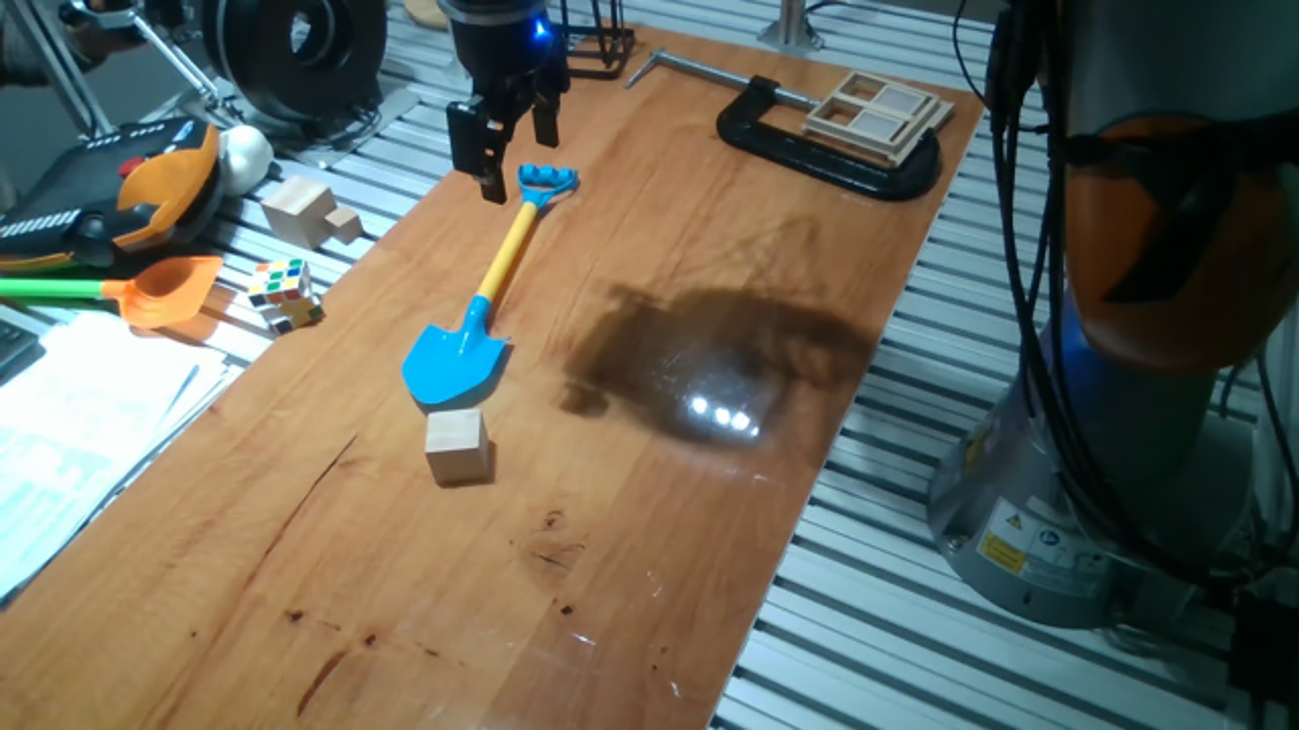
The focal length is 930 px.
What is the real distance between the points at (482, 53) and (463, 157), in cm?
8.5
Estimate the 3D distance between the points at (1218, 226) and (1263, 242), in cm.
2.4
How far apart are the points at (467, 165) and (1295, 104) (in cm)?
55.3
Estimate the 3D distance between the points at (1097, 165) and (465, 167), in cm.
47.0
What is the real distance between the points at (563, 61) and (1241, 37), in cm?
52.6
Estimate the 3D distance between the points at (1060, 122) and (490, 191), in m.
0.454
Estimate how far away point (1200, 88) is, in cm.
45.4
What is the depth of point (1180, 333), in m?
0.496
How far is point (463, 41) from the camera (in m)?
0.714
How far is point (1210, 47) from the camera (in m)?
0.447
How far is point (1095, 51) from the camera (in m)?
0.482
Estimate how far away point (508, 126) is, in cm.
75.8
